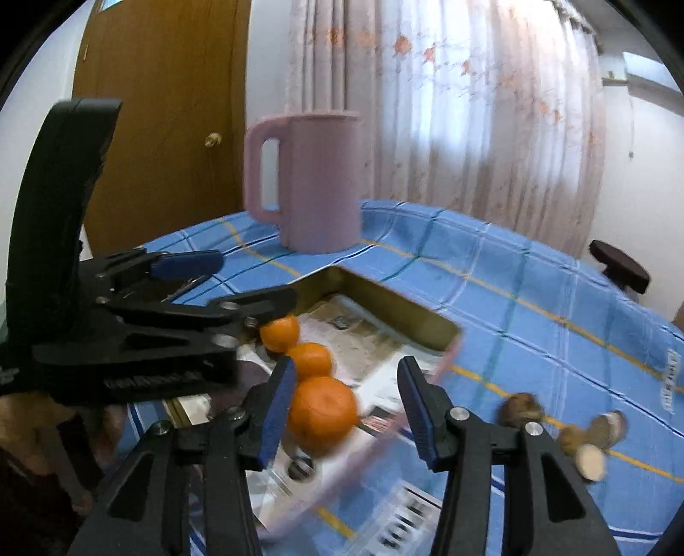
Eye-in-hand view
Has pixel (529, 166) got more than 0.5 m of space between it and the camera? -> Yes
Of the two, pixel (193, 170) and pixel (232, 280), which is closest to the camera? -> Pixel (232, 280)
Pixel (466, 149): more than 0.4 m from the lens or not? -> Yes
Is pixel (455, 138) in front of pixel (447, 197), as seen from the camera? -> Yes
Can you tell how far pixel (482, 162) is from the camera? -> About 1.051 m
